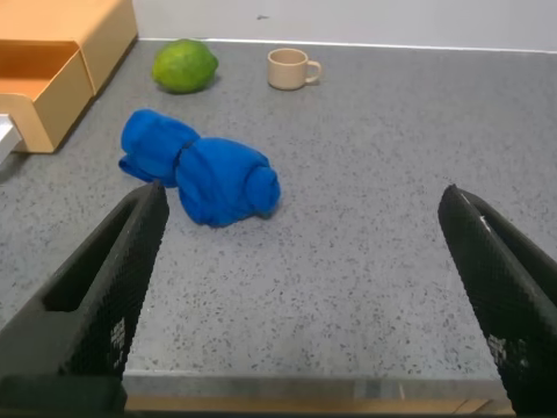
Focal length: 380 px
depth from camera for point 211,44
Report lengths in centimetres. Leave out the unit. 62.4
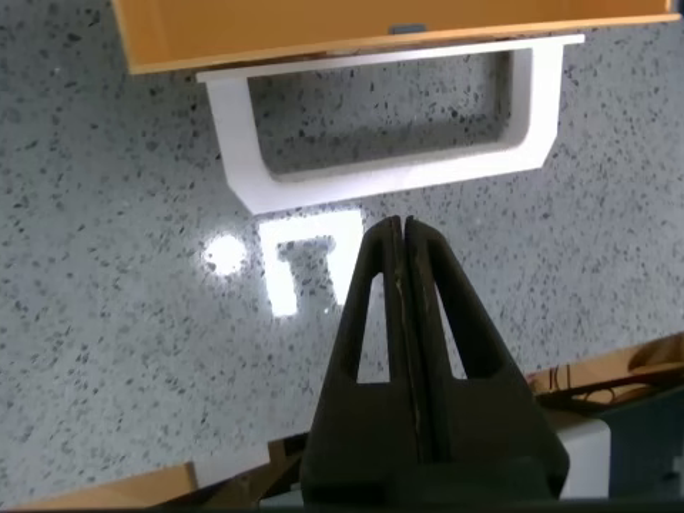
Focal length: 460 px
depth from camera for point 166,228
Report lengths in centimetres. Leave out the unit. 21.4
